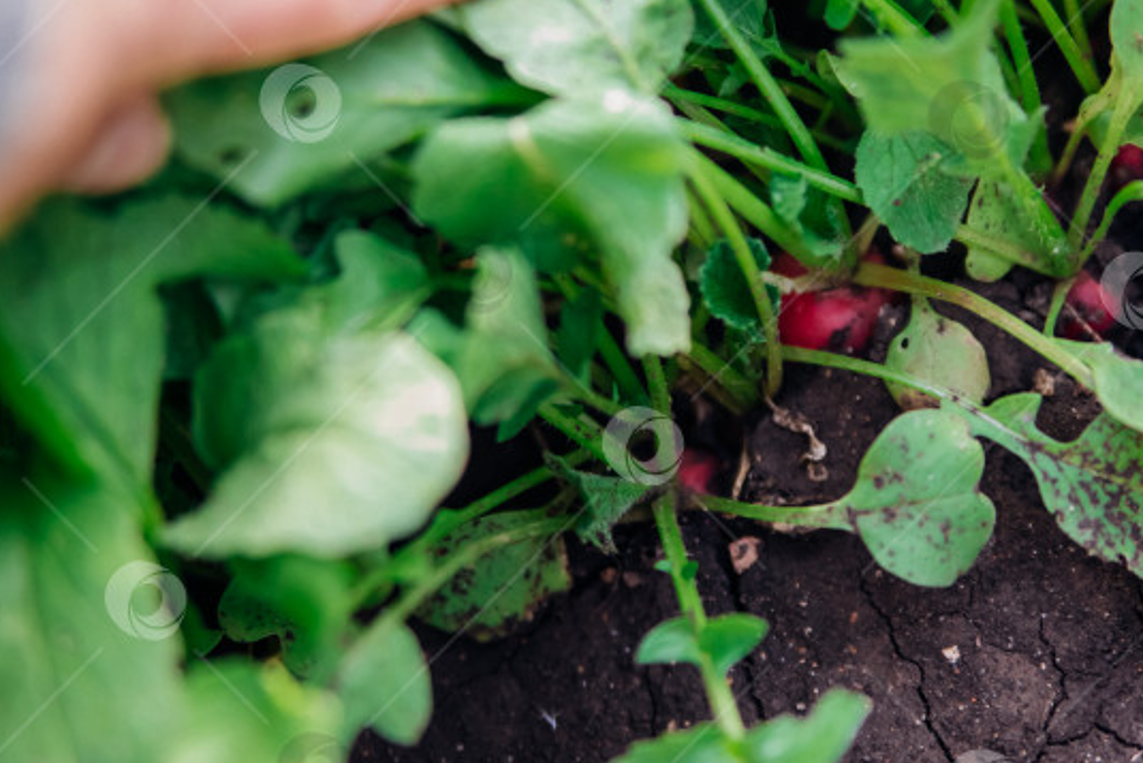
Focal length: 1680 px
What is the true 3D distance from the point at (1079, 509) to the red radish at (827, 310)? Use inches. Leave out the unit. 2.7
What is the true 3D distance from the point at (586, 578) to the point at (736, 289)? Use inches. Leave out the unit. 2.9
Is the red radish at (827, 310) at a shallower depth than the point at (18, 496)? No
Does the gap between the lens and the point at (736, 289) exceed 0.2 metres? Yes
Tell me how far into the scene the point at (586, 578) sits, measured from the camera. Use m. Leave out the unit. 0.354
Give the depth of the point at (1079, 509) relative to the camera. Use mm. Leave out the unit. 323
